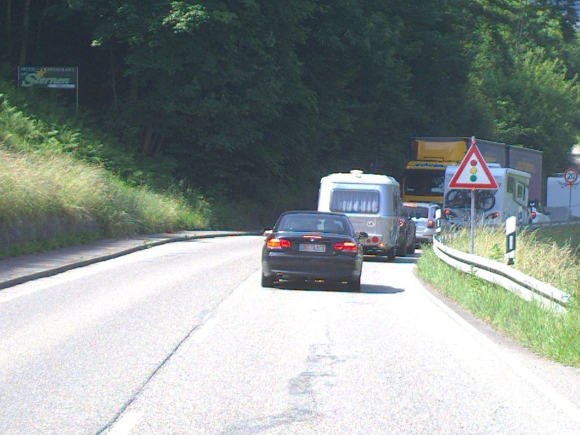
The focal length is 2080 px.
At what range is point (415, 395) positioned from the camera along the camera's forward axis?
1642 cm

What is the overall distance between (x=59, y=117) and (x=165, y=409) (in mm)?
55647

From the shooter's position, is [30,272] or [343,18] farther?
[343,18]

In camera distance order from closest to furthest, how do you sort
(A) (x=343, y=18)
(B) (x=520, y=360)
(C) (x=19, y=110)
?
1. (B) (x=520, y=360)
2. (C) (x=19, y=110)
3. (A) (x=343, y=18)

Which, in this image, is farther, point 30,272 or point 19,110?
point 19,110

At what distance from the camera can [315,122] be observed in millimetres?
76891

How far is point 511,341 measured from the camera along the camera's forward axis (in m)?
22.9

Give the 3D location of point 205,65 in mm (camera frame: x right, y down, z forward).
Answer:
(-2942, -5237, 72257)

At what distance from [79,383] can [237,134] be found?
55588mm

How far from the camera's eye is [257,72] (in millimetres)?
72227

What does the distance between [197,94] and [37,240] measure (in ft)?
90.3

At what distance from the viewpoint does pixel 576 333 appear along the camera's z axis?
2034cm

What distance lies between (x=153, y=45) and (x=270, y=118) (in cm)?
517

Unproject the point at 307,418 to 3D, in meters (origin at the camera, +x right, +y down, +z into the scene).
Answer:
(0.12, 1.40, 14.50)

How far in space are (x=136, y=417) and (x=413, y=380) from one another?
3874 mm

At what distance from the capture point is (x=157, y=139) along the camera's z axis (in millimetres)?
74512

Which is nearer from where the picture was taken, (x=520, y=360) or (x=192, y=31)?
(x=520, y=360)

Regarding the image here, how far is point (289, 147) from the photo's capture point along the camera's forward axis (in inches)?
2962

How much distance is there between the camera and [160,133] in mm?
77086

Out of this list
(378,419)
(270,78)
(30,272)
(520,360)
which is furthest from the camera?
(270,78)

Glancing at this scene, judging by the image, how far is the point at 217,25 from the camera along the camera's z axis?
71866 millimetres

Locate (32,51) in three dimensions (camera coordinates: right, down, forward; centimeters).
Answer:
(-937, -599, 7591)

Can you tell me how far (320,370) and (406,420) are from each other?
3.99 meters
